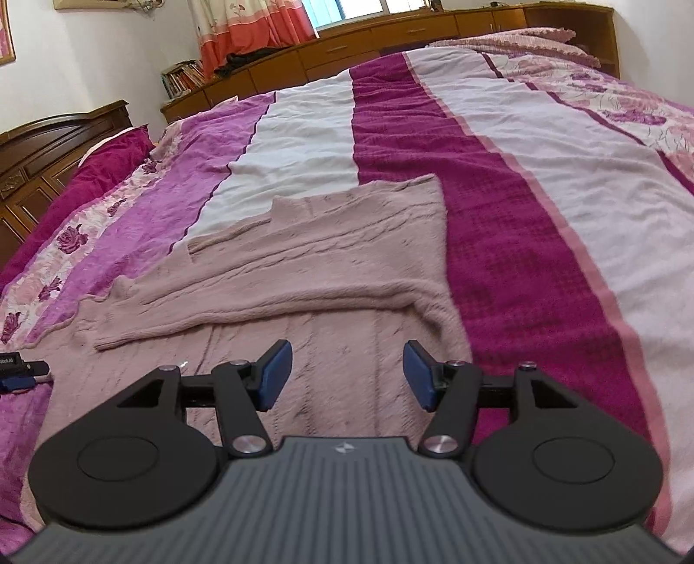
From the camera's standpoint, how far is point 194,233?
0.461 meters

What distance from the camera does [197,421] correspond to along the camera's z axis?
18.0 centimetres

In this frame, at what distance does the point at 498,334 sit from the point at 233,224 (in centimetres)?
36.7

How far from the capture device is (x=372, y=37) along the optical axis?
1.848 meters

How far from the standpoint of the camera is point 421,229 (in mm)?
258

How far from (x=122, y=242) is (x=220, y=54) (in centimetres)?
220.8

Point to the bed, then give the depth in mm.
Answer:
[564,195], 246 mm

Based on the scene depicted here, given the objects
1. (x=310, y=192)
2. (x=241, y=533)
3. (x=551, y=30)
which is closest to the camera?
(x=241, y=533)

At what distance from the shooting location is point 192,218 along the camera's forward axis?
0.529m

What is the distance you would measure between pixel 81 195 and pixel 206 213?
2.605 feet

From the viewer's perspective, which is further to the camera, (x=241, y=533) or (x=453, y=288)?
(x=453, y=288)

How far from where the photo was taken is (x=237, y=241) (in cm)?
38.8

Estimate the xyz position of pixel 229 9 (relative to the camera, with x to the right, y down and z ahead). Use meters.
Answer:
(-0.901, -2.018, 1.774)

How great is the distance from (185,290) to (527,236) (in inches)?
13.53

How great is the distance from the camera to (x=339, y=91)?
0.843 m

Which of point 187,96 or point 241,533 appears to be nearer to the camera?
point 241,533

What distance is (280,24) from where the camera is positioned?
1900mm

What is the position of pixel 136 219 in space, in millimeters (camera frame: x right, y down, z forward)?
(-500, -122, 653)

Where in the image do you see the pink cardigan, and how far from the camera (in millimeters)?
[312, 260], 293 millimeters
